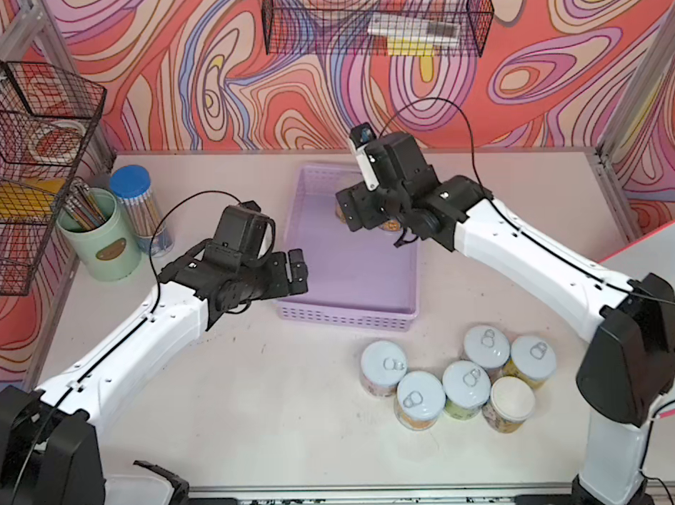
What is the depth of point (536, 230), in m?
0.57
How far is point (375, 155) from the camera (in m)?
0.66
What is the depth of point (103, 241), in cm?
93.5
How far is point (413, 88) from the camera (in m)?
1.14
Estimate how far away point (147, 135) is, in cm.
122.4
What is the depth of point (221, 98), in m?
1.15
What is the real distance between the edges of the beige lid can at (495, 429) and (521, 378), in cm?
8.8
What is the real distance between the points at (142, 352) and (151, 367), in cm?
2.3
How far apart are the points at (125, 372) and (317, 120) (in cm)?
82.1
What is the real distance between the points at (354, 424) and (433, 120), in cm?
68.2
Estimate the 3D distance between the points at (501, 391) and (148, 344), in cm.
55.7
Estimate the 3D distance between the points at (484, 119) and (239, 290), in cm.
78.5
